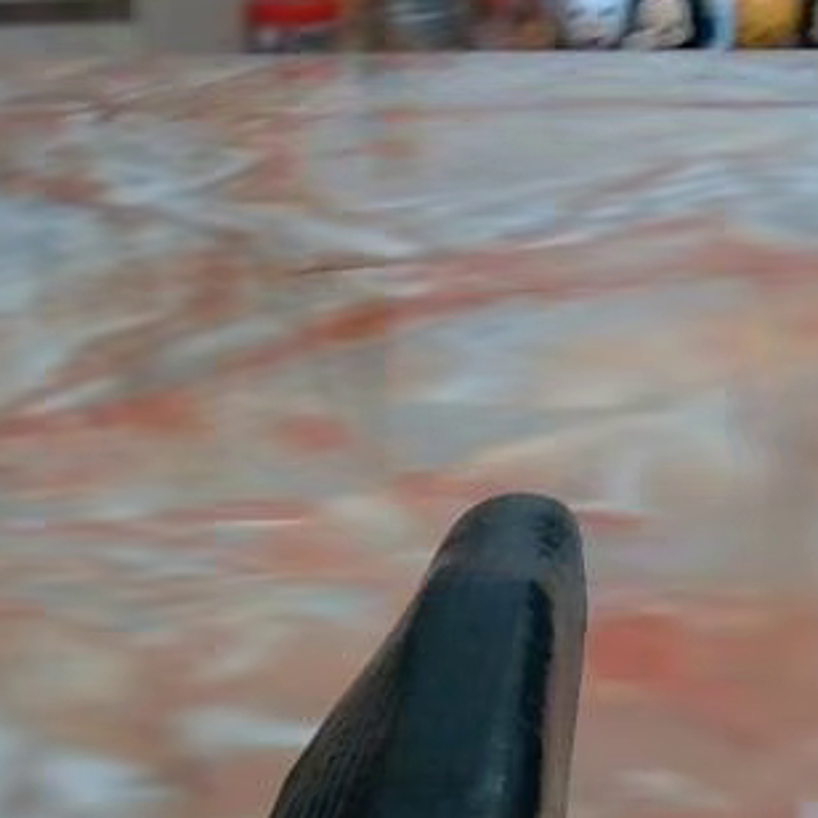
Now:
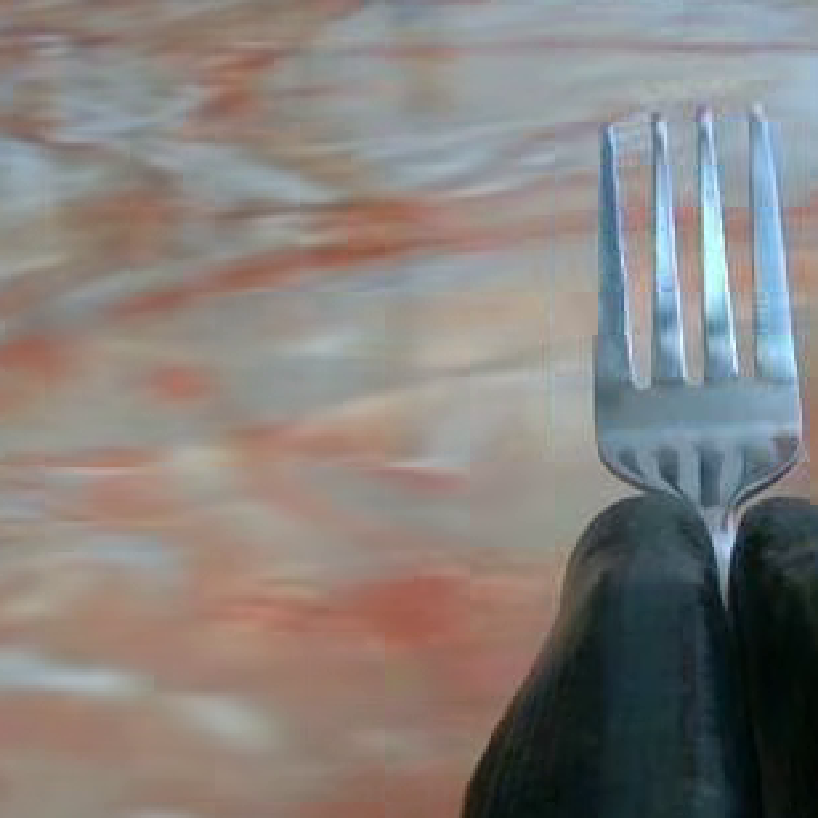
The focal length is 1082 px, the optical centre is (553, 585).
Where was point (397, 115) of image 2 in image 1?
[451, 172]
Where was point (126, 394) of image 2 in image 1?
[263, 447]
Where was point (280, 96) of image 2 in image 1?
[327, 157]
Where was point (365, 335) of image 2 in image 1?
[493, 382]
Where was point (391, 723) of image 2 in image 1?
[654, 764]
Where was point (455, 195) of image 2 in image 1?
[536, 245]
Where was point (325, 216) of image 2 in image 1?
[411, 269]
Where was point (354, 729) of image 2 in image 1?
[616, 771]
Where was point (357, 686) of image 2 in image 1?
[605, 728]
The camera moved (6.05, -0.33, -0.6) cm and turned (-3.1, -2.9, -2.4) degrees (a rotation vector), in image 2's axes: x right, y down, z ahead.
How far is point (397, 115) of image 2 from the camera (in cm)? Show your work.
In image 1: (451, 172)
Lens distortion: small
With the camera's turn undone = (451, 172) rotated by (3.1, 2.9, 2.4) degrees = (523, 102)
Disparity in x = 523 - 397 = 126 px
Pixels from centre = 523 - 553 = -30 px
Depth = (focal length * move right - pixels from centre * move ahead) / disparity = (1082 * 6.05 - (-30) * (-0.6)) / 126 = (6546.1 - 18) / 126 = 6528.1 / 126 = 51.8 cm
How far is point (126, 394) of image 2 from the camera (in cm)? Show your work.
In image 1: (263, 447)
Lens distortion: small
With the camera's turn undone = (263, 447) rotated by (3.1, 2.9, 2.4) degrees = (326, 378)
Disparity in x = 326 - 126 = 200 px
Pixels from centre = 326 - 553 = -227 px
Depth = (focal length * move right - pixels from centre * move ahead) / disparity = (1082 * 6.05 - (-227) * (-0.6)) / 200 = (6546.1 - 136.2) / 200 = 6409.9 / 200 = 32.0 cm
